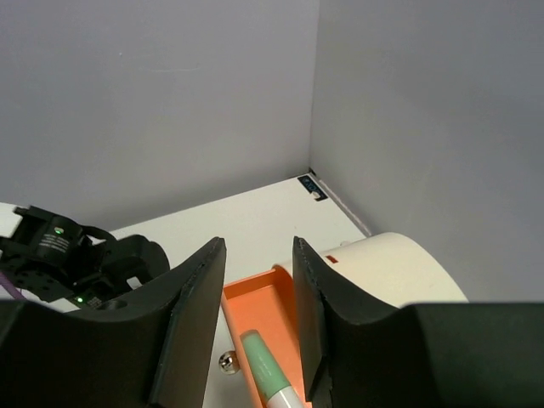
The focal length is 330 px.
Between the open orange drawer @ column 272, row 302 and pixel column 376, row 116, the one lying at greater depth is pixel column 376, row 116.
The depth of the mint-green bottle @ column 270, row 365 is 0.335 metres.
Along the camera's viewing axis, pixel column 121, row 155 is 0.715 metres out.
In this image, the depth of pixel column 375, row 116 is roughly 0.647 metres.
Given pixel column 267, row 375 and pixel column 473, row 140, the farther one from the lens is pixel column 473, row 140.
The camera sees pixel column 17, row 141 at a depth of 0.615 metres.
